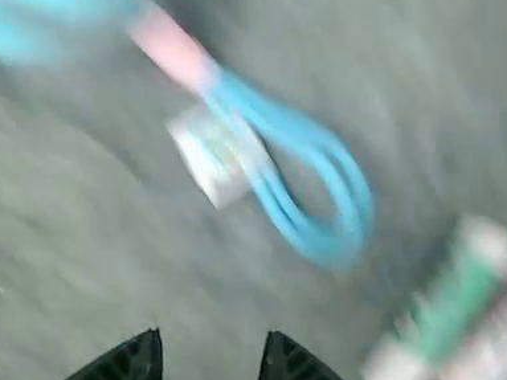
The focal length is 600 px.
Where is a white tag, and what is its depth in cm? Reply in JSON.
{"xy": [221, 152], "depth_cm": 23.3}
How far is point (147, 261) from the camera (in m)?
0.237
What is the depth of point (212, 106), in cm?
23.0
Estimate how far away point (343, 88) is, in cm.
23.5
